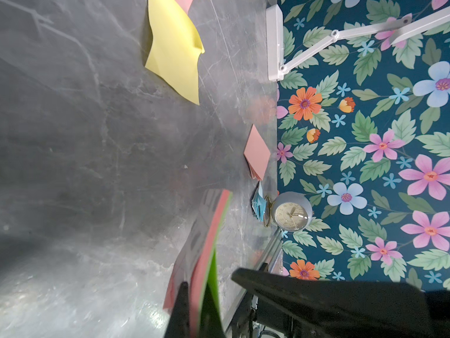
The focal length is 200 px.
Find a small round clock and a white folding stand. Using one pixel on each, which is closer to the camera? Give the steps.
Small round clock: at (290, 207), depth: about 45.7 cm
White folding stand: at (408, 28), depth: about 34.3 cm
Compare the depths: 34.3 < 45.7
Closer: white folding stand
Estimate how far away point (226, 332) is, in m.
0.314
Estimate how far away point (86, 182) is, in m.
0.126
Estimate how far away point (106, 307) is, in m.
0.140
